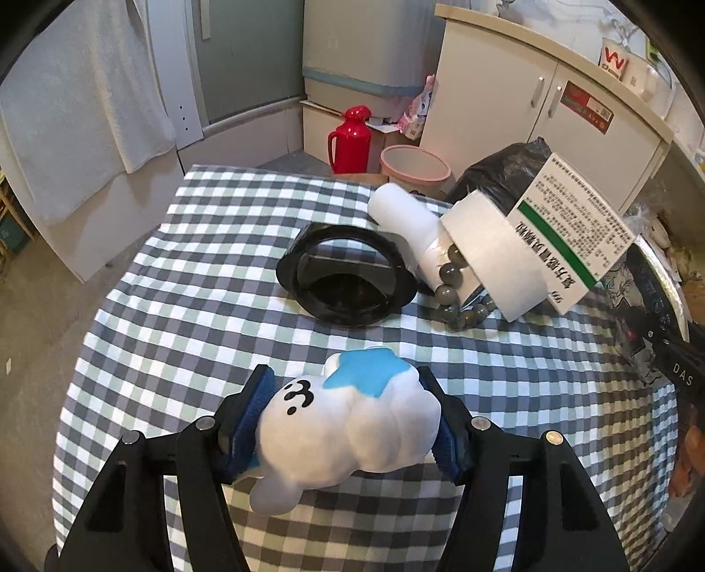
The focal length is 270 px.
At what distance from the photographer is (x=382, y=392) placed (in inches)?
2.98

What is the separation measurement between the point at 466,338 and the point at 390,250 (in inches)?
2.98

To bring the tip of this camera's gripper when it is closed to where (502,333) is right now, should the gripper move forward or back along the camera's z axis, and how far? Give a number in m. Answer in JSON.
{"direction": "forward", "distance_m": 0.027}

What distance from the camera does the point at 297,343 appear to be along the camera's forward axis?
146 mm

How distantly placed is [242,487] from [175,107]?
1.07 meters

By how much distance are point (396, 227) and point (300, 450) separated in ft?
0.47

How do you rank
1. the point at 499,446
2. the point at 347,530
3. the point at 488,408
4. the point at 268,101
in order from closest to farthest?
the point at 499,446
the point at 347,530
the point at 488,408
the point at 268,101

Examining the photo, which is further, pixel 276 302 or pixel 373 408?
pixel 276 302

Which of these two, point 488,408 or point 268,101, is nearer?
point 488,408

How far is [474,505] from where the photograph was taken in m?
0.04

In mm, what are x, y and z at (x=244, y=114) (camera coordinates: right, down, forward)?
(-394, -758, 853)

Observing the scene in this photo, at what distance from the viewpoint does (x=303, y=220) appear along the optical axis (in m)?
0.19

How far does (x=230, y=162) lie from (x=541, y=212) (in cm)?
117.3

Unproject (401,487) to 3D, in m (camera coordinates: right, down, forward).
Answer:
(0.029, 0.090, 0.107)

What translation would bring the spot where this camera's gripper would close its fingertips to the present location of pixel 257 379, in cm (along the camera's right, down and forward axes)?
(-3.2, -0.5, -3.2)

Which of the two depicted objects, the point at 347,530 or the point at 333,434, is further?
the point at 347,530

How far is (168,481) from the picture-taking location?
0.10 metres

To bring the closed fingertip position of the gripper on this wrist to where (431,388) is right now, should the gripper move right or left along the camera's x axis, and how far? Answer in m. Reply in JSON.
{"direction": "right", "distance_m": 0.032}

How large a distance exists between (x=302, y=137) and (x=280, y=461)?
1.37 m

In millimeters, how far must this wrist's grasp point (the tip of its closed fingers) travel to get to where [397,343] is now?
37

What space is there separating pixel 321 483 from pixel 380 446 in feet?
0.07

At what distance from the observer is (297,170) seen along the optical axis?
108.5 cm

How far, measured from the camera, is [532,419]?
12.5cm

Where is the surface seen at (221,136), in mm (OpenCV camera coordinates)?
(-480, -663, 861)

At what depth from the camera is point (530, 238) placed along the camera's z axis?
5.55 inches

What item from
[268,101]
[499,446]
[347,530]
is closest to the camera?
[499,446]

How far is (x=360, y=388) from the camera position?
0.08m
